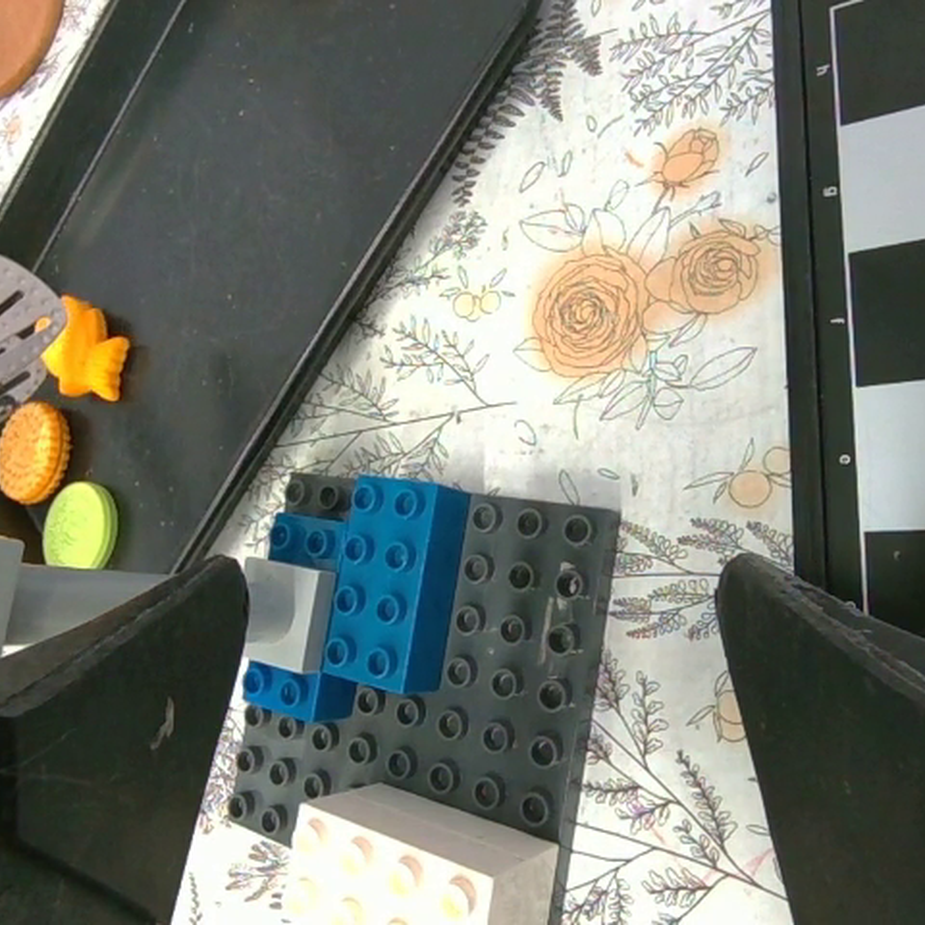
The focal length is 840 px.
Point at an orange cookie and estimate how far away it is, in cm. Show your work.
Position in the image: (31, 451)
Edges: (17, 499), (49, 404)
Apparent size = sqrt((49 - 17)**2 + (499 - 404)**2) = 100 px
Real size ~ 4.7 cm
Depth = focal length * real size / apparent size = 840 * 4.7 / 100 = 39.5 cm
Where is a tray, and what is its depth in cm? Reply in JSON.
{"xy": [247, 145], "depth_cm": 36.7}
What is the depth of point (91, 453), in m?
0.386
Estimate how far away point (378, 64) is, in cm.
33.5
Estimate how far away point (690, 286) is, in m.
0.252
